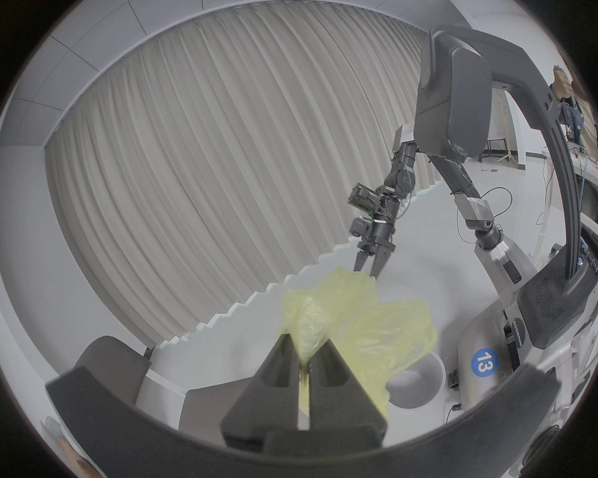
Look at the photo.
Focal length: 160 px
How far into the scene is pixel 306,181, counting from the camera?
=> It's roughly 130.9cm from the lens.
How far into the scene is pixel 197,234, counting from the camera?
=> It's roughly 118.4cm from the lens.
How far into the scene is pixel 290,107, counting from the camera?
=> It's roughly 105.5cm from the lens.
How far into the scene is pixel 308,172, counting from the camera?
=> It's roughly 130.0cm from the lens.
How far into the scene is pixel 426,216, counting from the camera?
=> It's roughly 135.0cm from the lens.
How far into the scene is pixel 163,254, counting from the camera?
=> It's roughly 115.3cm from the lens.
